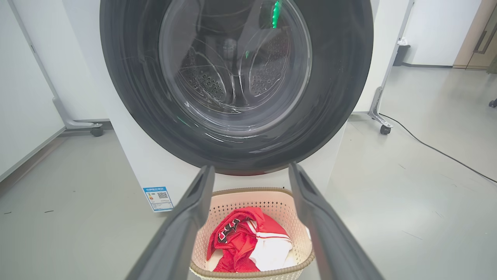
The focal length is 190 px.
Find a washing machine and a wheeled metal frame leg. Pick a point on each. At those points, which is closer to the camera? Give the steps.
Washing machine: pixel (211, 105), depth ≈ 47.3 cm
Wheeled metal frame leg: pixel (375, 104), depth ≈ 119.6 cm
Compare the depths: 47.3 < 119.6
Closer: washing machine
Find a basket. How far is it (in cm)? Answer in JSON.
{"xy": [271, 198], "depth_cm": 51.9}
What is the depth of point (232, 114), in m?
0.481
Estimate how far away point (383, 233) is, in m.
0.659
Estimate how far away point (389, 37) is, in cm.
95.6
